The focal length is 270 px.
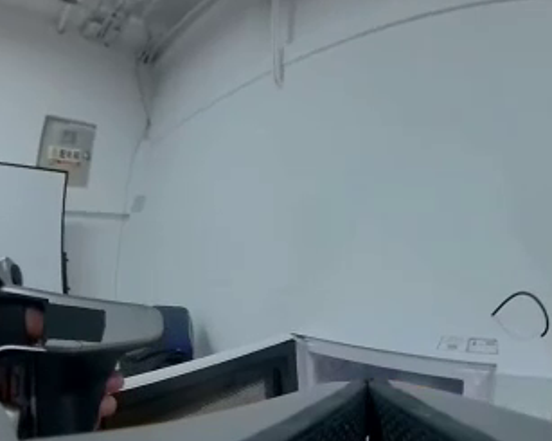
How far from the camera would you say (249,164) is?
1.416m

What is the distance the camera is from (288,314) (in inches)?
45.68

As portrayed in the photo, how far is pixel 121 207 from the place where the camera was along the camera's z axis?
2.340 m

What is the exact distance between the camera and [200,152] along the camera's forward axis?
5.780 ft

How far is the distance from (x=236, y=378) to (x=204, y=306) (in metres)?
1.323

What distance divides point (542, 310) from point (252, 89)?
164.3 centimetres

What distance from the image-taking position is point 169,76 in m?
2.327

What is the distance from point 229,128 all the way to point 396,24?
3.328 feet

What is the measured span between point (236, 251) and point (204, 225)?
333 mm

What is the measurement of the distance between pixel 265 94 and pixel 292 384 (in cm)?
134.5

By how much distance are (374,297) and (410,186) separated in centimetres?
41.6

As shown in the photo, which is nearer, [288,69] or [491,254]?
[491,254]

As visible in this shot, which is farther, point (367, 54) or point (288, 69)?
point (288, 69)

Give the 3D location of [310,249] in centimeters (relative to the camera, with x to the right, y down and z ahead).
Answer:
(13.4, 11.6, 110.2)

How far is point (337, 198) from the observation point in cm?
103.2

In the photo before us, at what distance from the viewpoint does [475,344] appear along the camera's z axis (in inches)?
11.51

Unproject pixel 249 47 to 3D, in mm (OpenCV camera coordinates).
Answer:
(-216, -1031, 1571)

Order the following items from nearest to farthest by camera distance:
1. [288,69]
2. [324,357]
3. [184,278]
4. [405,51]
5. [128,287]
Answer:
[324,357], [405,51], [288,69], [184,278], [128,287]

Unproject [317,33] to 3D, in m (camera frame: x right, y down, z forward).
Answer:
(0.145, -0.921, 1.212)

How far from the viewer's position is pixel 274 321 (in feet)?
3.995

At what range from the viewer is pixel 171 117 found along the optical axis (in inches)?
84.62

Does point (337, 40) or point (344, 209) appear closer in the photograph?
point (344, 209)

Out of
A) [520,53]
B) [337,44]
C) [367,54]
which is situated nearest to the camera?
[520,53]
